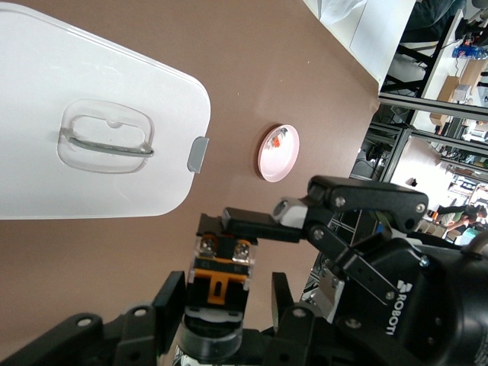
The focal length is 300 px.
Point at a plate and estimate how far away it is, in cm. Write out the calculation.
Position in the image: (278, 150)
Edge pixels: (271, 182), (285, 125)
Size in pixels = √((285 - 271)² + (182 - 125)²) = 59 px
Actual size ≈ 18.2 cm
Distance from the camera = focal length × actual size / size in pixels = 300 × 18.2 / 59 = 92.5 cm
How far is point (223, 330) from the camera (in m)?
0.138
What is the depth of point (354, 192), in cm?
17.2
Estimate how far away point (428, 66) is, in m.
1.759
